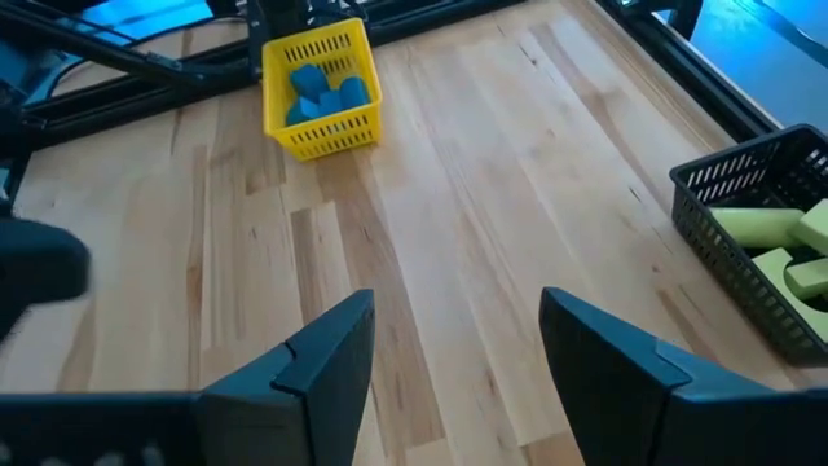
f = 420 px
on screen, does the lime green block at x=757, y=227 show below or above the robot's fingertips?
above

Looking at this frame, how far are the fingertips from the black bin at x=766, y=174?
13.8 in

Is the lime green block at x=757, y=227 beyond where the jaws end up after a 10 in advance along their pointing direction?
no

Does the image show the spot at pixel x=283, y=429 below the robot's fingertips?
yes

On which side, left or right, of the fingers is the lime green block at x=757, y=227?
right

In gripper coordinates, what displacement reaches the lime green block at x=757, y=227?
right 8.9 in / down 1.7 in / forward 7.3 in

